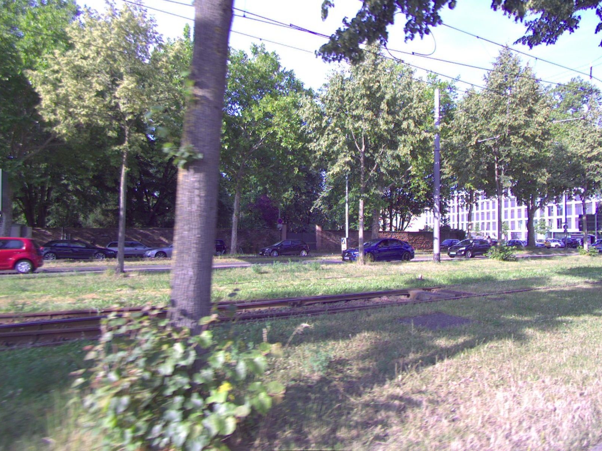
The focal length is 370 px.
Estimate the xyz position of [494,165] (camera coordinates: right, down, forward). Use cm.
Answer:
(1127, -335, 2123)

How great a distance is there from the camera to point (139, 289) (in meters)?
8.89

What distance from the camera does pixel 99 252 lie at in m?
23.6

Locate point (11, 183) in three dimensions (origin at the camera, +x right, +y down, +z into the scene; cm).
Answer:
(-1584, -221, 2091)

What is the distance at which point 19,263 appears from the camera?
15.3 m

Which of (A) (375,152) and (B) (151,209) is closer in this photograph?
(A) (375,152)

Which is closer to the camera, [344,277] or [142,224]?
[344,277]

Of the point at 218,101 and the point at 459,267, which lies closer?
the point at 218,101

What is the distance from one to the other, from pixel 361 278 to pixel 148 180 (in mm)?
32267

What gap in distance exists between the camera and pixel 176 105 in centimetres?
242

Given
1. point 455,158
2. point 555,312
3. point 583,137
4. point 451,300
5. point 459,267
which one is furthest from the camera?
point 583,137

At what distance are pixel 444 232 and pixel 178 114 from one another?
56.9 metres

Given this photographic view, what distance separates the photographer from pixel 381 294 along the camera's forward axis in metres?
8.81

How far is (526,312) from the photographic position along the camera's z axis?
647cm

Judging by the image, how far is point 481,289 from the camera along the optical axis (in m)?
9.04

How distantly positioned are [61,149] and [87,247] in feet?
23.2

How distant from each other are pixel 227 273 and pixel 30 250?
9.13 m

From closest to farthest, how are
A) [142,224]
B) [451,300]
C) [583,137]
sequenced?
1. [451,300]
2. [583,137]
3. [142,224]

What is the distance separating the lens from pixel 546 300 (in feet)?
24.8

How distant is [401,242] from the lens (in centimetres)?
2137

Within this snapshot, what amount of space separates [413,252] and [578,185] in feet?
51.4

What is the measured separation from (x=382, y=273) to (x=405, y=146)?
594 cm

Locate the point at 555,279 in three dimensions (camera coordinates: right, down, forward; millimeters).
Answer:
(7486, 1537, 10652)
